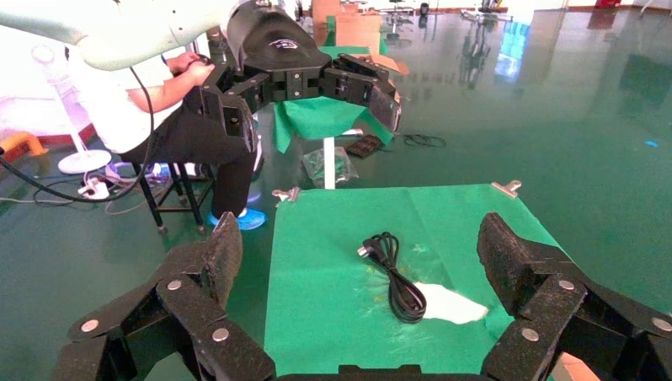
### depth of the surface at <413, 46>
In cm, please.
421.9 cm.

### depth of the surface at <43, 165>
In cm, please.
231.7 cm.

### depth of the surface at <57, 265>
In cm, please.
164.4 cm.

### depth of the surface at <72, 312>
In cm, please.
143.0 cm.

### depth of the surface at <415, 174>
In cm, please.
216.5 cm.

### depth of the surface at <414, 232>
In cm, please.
79.4 cm.

